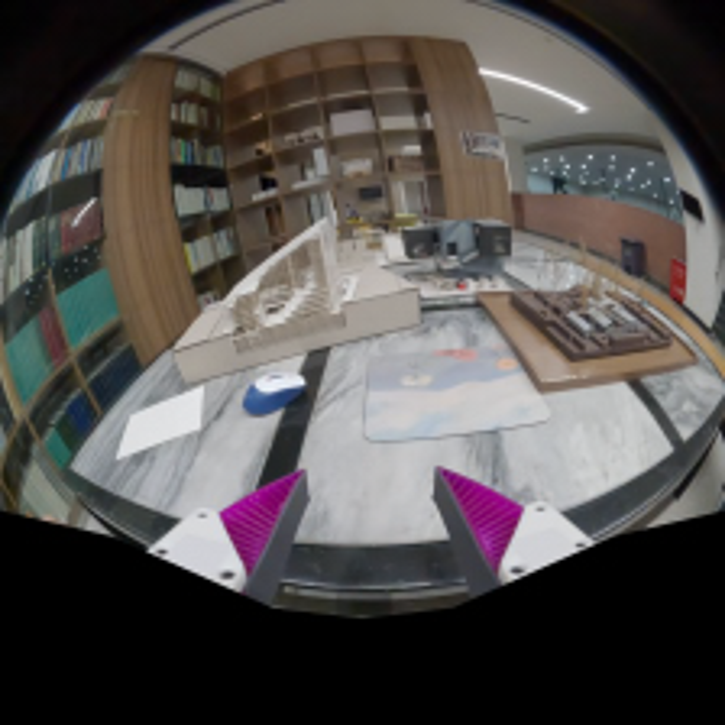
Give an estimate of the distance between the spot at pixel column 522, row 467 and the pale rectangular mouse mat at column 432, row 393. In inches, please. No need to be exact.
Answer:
Approximately 7 inches
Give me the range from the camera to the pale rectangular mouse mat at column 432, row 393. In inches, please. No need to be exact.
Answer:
Approximately 16 inches
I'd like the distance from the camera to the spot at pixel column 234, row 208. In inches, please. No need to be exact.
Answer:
Approximately 97 inches
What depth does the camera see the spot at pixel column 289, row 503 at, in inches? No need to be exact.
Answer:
Approximately 5 inches
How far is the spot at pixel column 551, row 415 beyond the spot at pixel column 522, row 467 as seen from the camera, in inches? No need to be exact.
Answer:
Approximately 2 inches
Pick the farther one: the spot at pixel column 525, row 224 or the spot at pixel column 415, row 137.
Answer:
The spot at pixel column 525, row 224
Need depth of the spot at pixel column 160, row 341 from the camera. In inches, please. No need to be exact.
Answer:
Approximately 60 inches
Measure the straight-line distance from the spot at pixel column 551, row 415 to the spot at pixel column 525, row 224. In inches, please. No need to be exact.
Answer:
Approximately 283 inches
